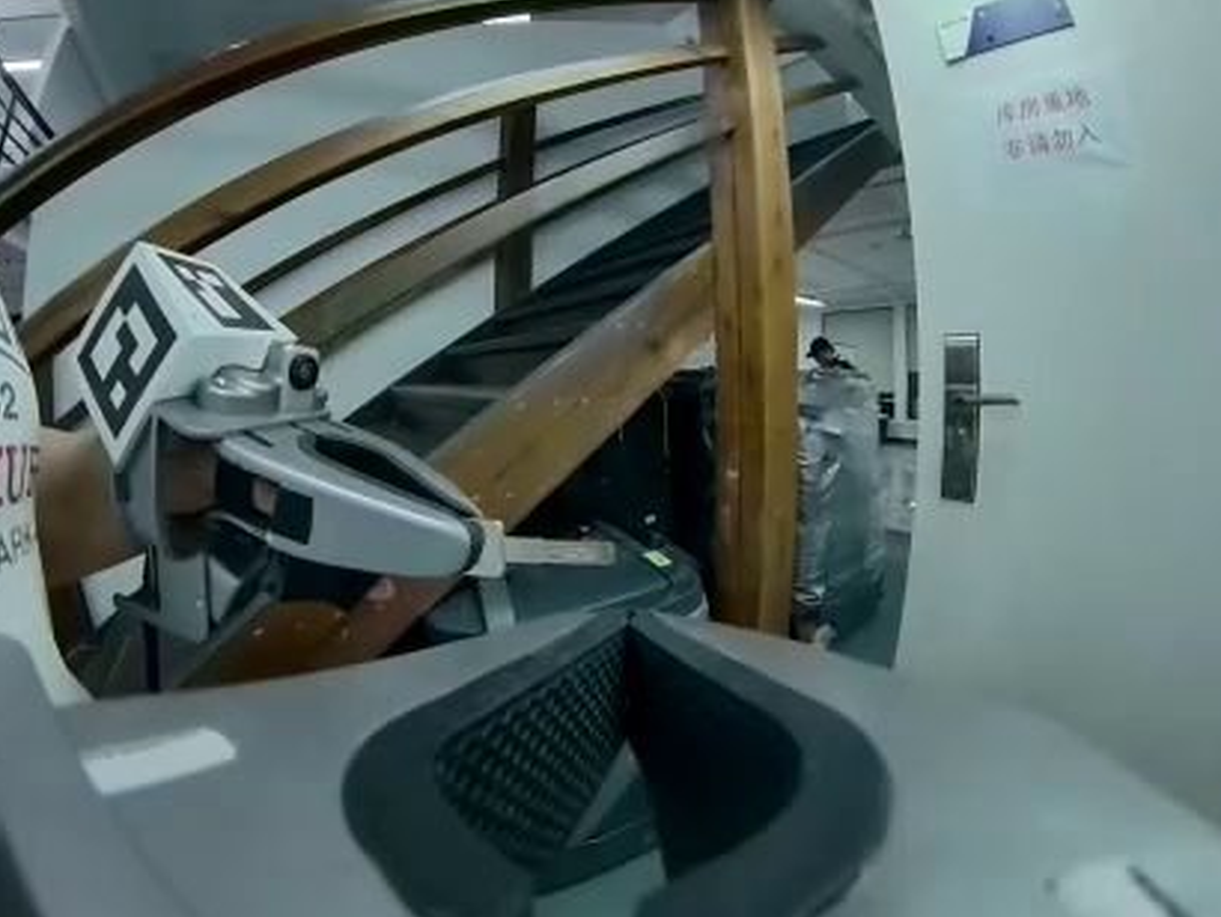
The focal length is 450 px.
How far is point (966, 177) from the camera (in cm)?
77.5
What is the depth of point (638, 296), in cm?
97.8
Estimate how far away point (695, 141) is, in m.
0.95
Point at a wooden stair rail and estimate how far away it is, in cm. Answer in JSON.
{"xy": [754, 296], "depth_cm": 105.7}
